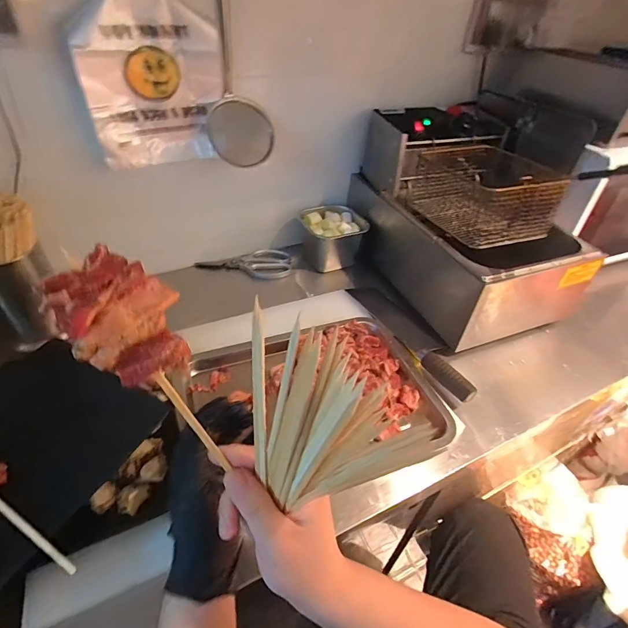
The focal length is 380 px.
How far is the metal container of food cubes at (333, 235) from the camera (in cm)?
84.0
